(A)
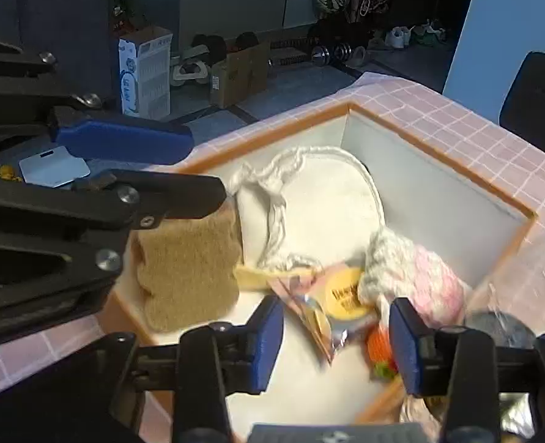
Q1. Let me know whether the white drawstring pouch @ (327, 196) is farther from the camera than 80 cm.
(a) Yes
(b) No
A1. b

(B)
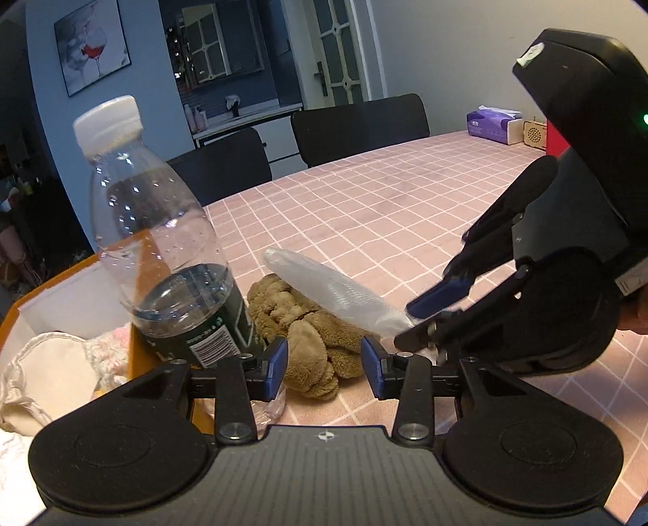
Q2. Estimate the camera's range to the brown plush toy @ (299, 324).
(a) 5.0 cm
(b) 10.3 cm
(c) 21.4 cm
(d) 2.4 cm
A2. c

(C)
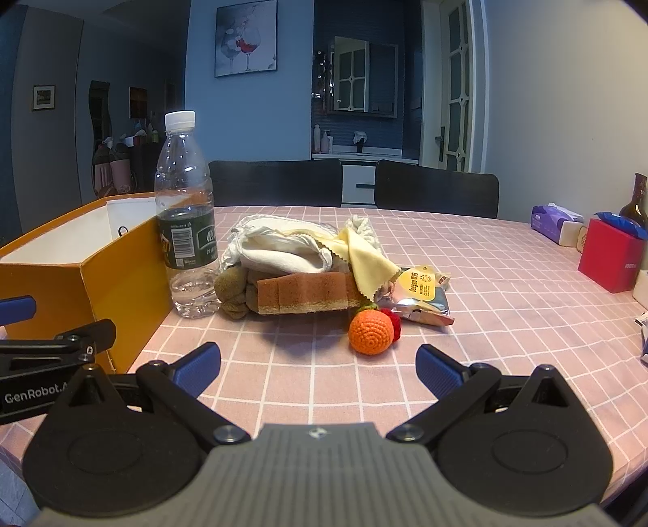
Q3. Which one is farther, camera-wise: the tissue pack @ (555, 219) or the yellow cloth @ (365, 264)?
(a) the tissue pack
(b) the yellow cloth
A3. a

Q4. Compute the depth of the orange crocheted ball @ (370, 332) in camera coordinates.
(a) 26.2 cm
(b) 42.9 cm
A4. a

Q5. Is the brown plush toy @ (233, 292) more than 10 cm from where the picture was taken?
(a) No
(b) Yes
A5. b

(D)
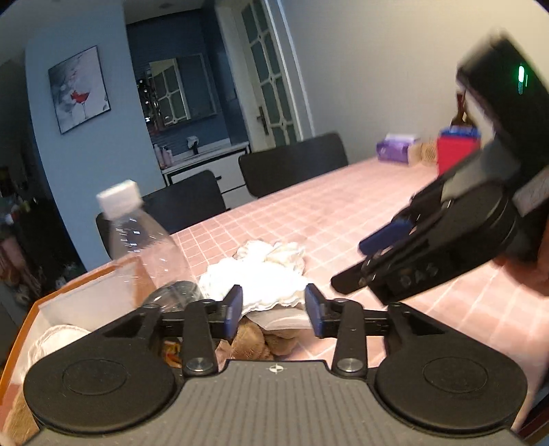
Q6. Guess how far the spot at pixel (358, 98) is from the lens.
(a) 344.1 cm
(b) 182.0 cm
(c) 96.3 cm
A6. c

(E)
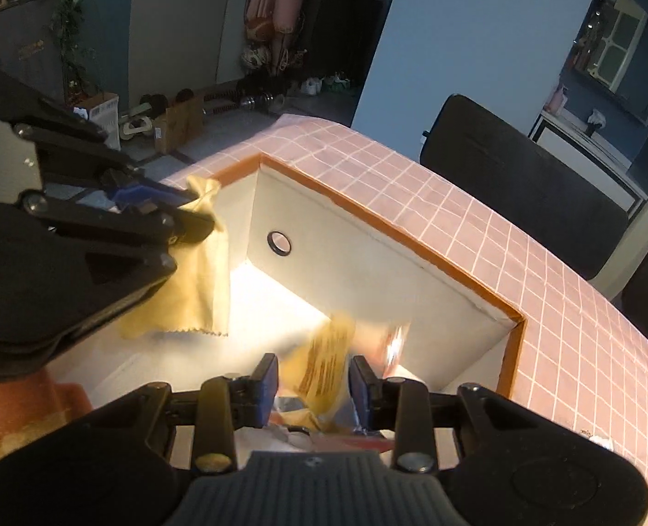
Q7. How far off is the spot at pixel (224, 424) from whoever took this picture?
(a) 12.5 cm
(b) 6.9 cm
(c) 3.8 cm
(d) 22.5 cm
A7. b

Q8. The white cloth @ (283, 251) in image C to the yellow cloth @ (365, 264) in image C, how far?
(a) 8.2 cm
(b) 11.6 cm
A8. a

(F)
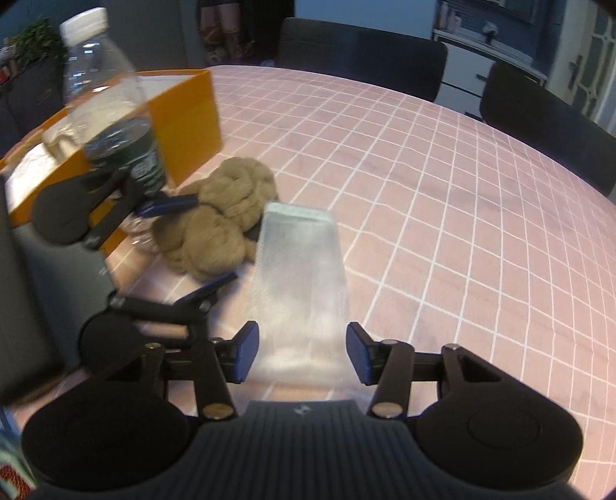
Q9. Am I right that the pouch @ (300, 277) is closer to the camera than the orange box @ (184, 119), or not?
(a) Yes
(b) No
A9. a

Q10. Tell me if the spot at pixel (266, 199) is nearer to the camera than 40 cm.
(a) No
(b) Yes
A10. b

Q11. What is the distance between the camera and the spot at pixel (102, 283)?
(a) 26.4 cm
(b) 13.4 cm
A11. b

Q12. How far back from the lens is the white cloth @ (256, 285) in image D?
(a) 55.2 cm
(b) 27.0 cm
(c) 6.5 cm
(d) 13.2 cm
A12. b

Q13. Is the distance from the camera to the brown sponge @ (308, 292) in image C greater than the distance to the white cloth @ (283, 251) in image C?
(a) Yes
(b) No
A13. b

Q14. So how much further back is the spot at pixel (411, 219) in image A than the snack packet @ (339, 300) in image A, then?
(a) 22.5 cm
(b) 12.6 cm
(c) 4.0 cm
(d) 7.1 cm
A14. d

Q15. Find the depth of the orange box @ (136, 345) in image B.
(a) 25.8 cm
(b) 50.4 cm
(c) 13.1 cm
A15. c

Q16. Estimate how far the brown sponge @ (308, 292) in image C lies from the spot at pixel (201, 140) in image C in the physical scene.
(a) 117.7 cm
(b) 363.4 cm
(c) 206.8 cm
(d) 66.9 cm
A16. c

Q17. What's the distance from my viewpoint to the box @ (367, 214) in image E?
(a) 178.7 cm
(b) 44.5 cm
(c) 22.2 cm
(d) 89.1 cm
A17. c

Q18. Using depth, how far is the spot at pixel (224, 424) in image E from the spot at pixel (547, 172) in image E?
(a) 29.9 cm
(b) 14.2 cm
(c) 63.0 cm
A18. c

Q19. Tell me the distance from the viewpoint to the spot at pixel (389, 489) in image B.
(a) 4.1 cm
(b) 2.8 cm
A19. a

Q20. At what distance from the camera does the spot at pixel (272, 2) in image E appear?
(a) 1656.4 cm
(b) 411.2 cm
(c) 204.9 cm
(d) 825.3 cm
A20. c

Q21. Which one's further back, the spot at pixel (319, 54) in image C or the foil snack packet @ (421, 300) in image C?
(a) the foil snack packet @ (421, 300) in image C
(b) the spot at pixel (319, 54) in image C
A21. b

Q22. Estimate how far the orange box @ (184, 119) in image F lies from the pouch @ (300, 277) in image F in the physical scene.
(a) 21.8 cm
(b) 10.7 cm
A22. a

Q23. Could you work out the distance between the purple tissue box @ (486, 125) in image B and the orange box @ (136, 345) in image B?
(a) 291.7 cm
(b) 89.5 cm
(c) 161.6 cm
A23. b

